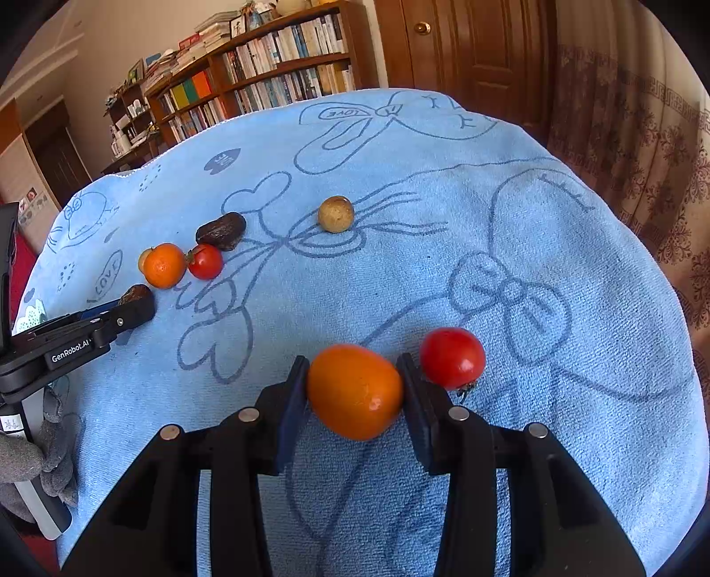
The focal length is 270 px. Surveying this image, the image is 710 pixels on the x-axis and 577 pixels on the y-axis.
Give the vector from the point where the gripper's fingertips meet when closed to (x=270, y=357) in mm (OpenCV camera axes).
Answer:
(-46, -2, 11)

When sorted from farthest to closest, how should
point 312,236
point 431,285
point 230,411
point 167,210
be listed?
point 167,210, point 312,236, point 431,285, point 230,411

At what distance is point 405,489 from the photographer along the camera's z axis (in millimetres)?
89

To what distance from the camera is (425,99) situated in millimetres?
338

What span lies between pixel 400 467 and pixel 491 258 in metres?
0.122

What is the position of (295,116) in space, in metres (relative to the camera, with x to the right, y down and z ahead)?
(-0.096, -0.297, 0.386)

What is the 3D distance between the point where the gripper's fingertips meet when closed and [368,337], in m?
0.017

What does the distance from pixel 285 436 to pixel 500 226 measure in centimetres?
17.0

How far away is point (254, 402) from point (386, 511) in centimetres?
8.3

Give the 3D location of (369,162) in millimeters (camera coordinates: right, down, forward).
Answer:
(17, -127, 246)

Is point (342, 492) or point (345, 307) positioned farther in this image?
point (345, 307)

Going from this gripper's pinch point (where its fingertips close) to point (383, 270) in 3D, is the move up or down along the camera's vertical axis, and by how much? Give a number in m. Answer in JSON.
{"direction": "up", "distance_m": 0.050}

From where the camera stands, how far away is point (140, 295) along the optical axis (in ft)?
0.556

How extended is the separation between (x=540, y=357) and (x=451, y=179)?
0.159 m

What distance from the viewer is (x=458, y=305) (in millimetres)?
137

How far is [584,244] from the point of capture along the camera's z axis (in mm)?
123

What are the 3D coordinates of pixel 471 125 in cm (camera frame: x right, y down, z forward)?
(14.1, -19.9, 25.9)

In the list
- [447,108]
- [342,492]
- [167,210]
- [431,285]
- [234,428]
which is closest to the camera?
[234,428]

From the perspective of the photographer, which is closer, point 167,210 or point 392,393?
point 392,393

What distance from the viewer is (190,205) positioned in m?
0.271

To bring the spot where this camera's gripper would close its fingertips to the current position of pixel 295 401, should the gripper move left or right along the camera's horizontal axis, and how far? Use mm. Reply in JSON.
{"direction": "left", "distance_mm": 22}

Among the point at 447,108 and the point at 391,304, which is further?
the point at 447,108

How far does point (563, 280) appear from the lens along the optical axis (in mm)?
119

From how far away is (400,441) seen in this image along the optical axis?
0.103m

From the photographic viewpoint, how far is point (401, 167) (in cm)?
23.0

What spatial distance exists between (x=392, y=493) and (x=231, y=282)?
0.163 metres

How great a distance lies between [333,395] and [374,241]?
0.113 metres
